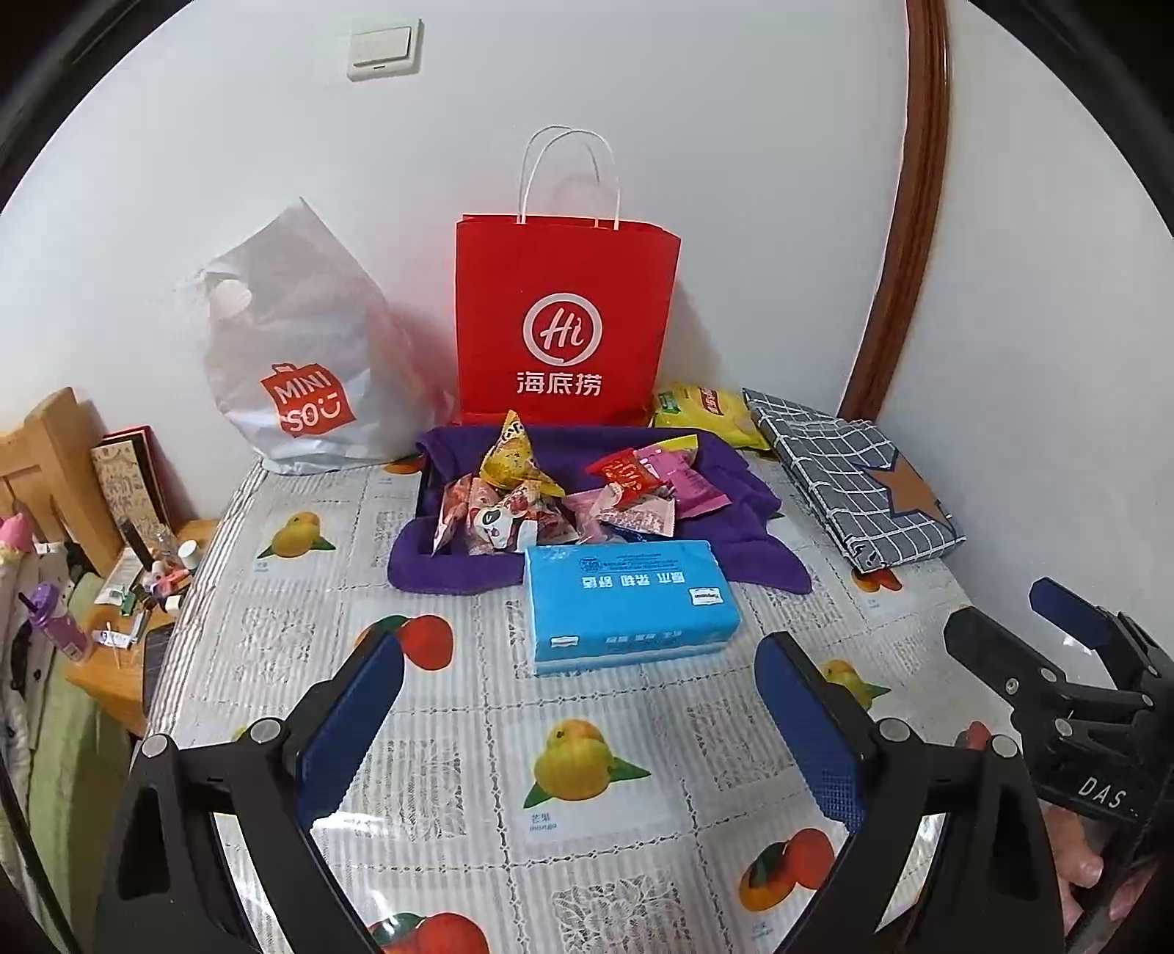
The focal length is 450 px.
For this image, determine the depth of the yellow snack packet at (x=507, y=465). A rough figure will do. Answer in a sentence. Seen from the camera, the yellow snack packet at (x=507, y=465) lies at a depth of 362 millimetres.
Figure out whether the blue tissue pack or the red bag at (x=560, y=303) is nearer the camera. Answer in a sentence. When the red bag at (x=560, y=303) and the blue tissue pack are compared by distance to the camera, the closer is the blue tissue pack.
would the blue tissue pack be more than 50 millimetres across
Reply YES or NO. YES.
